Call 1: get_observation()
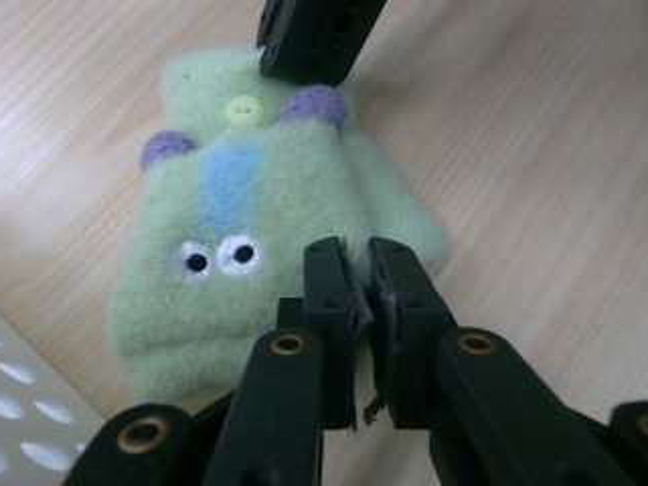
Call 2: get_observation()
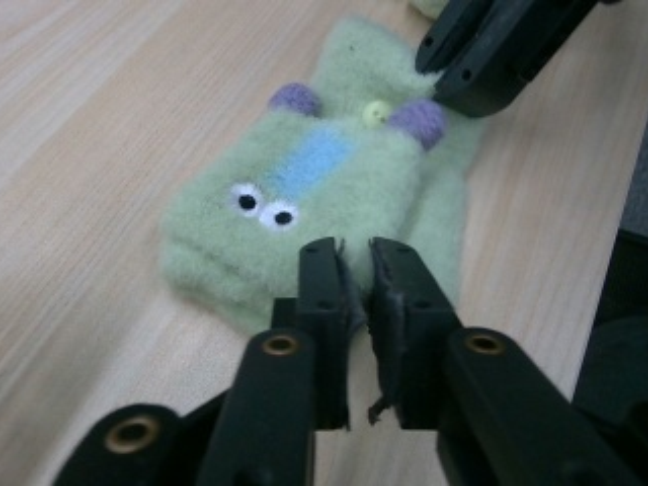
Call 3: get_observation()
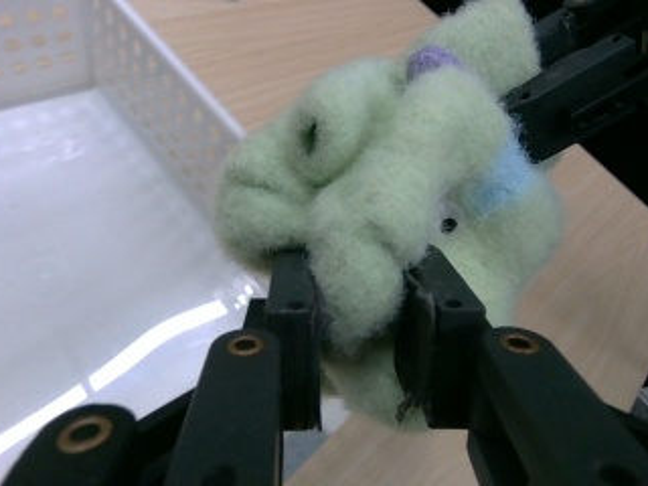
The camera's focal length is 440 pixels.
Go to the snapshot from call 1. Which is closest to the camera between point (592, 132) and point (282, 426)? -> point (282, 426)
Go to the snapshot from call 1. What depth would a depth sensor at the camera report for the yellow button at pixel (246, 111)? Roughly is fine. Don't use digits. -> one hundred twenty-nine millimetres
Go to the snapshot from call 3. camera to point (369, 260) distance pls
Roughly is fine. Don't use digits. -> eighty-three millimetres
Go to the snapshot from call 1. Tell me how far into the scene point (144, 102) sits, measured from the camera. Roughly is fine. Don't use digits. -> one hundred sixty-one millimetres
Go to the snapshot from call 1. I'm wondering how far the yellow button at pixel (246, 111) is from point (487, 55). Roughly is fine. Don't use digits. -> eighty-four millimetres
